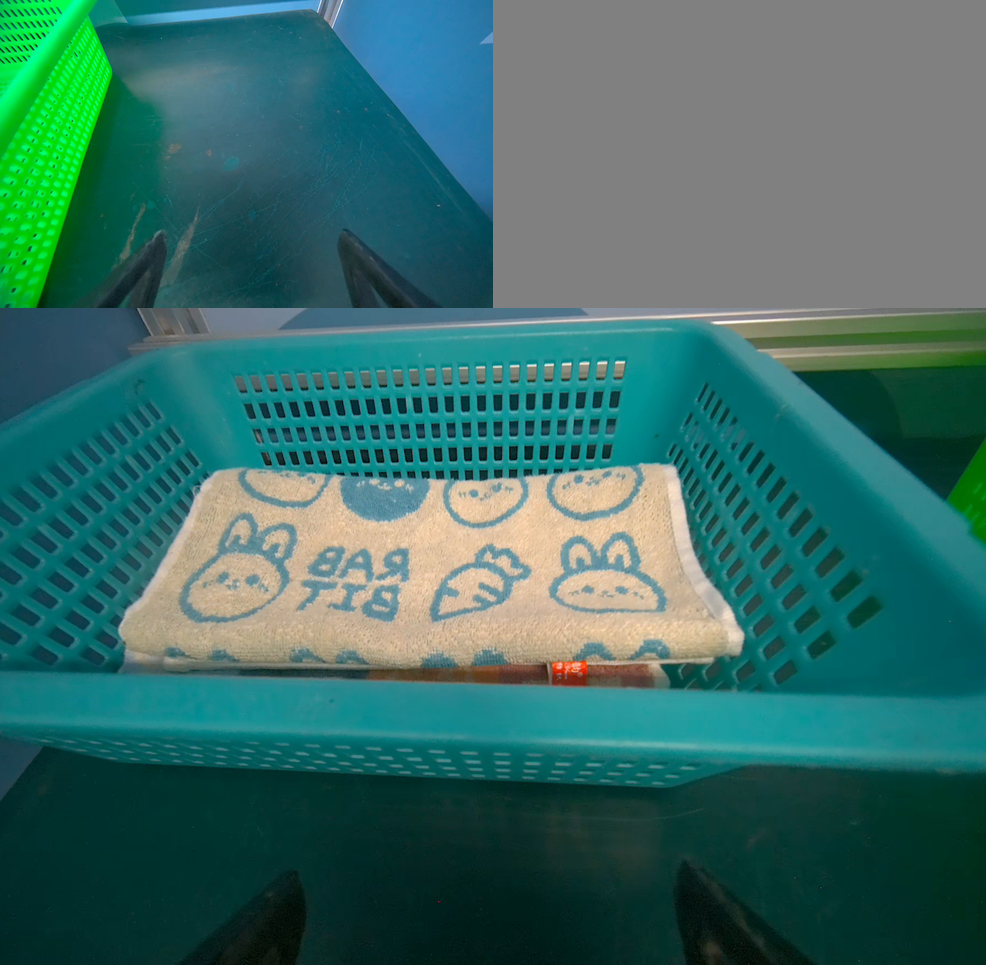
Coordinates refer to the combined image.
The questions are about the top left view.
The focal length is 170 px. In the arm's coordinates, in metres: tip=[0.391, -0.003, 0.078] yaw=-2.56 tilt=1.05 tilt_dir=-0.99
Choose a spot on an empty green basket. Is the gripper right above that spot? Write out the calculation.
Empty green basket: pixel (53, 133)
Spot straight below the gripper: (244, 251)
Error right in the picture ≈ -0.173 m
Error up in the picture ≈ 0.084 m
Picture right, in the arm's axes = (cos(yaw), sin(yaw)) = (cos(-2.56), sin(-2.56)) = (-0.836, -0.549)
Picture up, in the arm's axes = (-sin(yaw), cos(yaw)) = (0.549, -0.836)
Move = error right * picture right + error up * picture up = -0.173 * (-0.836, -0.549) + 0.084 * (0.549, -0.836) = (0.191, 0.025) m
New position = tip + move = (0.391, -0.003) + (0.191, 0.025) = (0.582, 0.022) m
Distance to move = sqrt(0.191^2 + 0.025^2) = 0.193 m
Lined up (within 0.02 m)? 0.193 >= 0.02, so no
